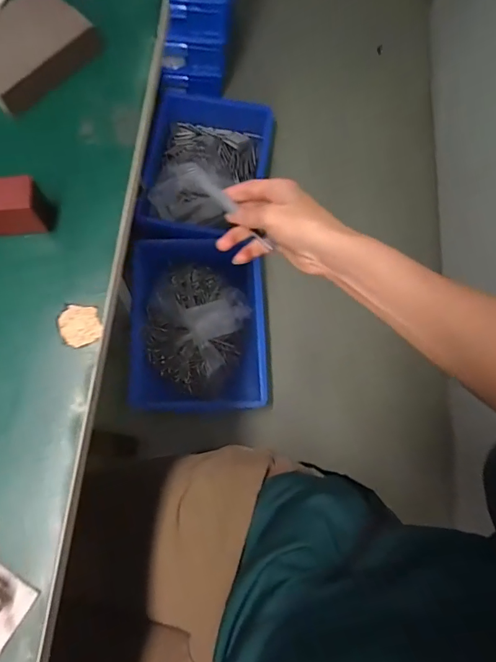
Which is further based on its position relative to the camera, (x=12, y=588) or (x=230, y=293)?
(x=230, y=293)

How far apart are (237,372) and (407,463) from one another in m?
0.439

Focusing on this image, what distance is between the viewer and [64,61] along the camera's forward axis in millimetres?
319

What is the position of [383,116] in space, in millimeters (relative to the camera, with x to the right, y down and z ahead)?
(446, -722, 1449)

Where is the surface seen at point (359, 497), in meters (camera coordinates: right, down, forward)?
(0.103, 0.157, 0.414)

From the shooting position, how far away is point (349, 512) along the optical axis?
0.392 m

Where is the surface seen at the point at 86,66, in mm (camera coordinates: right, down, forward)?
(-135, -220, 330)

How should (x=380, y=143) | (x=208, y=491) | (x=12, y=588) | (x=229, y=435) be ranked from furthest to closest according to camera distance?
(x=380, y=143) > (x=229, y=435) > (x=208, y=491) > (x=12, y=588)

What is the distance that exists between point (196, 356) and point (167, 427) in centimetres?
18.6

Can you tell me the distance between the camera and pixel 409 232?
1540mm

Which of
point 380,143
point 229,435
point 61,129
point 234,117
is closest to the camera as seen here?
point 61,129

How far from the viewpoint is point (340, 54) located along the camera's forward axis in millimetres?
1441

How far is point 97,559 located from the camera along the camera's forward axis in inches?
18.66

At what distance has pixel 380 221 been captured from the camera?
1.597 metres

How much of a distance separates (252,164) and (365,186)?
555 millimetres

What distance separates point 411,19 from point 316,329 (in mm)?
1027

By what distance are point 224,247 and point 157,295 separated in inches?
26.24

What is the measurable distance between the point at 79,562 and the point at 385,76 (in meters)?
1.565

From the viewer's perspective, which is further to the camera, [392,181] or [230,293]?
[392,181]

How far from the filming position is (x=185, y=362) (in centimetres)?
102.9

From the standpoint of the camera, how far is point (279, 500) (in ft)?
1.402

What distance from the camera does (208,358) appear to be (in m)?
1.033

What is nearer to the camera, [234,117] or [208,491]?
[208,491]
